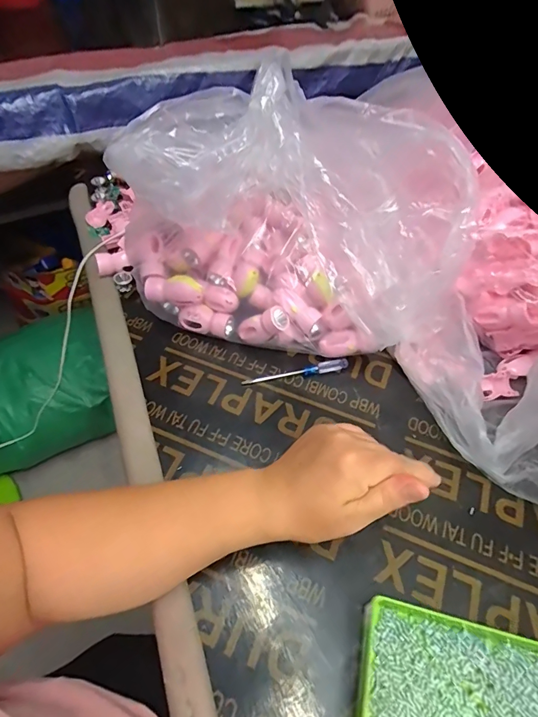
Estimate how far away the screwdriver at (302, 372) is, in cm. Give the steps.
Edges: (242, 384), (348, 363)
Physical span parallel to the image plane ~ 12.8 cm
Apparent span = sqrt((348 - 242)**2 + (384 - 363)**2) = 108 px
Focal length ~ 400 px
Depth = focal length * physical span / apparent span = 400 * 12.8 / 108 = 47.4 cm
